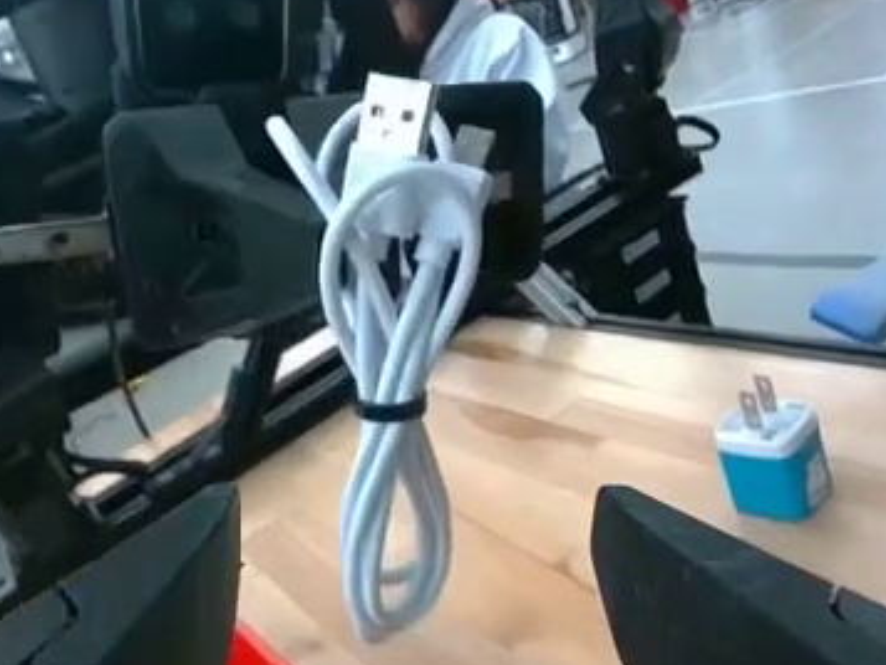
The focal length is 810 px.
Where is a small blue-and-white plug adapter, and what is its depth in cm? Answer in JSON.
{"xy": [778, 452], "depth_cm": 30.7}
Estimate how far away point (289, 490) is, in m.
0.52
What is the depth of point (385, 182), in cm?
13.6
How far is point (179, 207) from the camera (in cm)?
19.7
